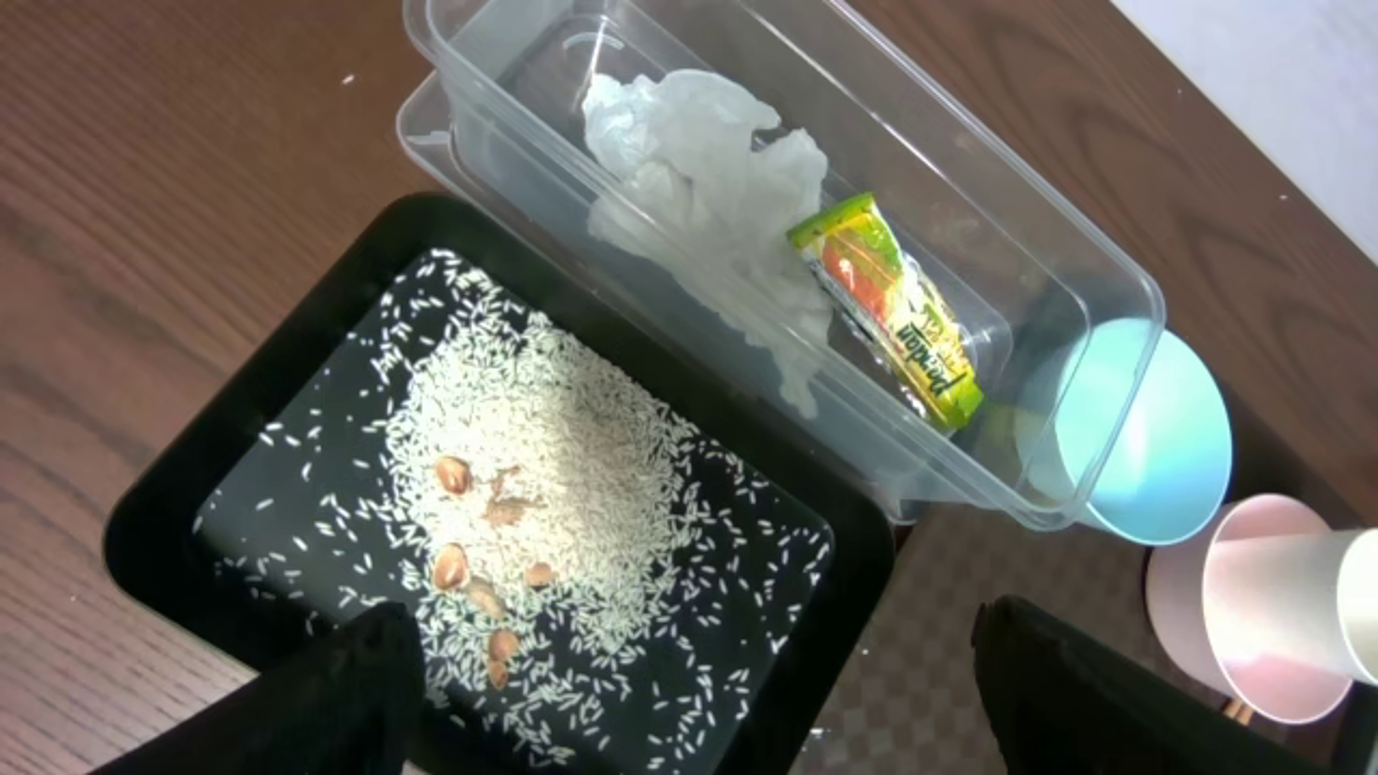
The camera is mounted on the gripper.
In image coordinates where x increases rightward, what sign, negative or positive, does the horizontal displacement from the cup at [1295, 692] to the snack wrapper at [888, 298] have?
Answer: negative
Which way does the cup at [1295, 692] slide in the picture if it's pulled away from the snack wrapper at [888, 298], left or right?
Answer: right
